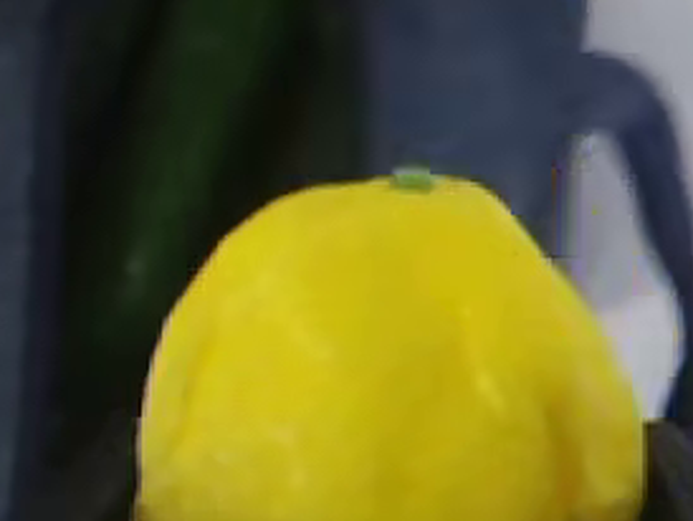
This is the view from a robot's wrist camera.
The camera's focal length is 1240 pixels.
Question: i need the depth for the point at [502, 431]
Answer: ~3.8 inches.

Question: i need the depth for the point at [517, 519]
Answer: ~3.7 inches.

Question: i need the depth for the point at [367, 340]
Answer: ~3.8 inches.

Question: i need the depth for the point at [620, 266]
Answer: ~15.7 inches.

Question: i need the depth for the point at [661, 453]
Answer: ~4.2 inches.

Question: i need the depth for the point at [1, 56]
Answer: ~9.9 inches.

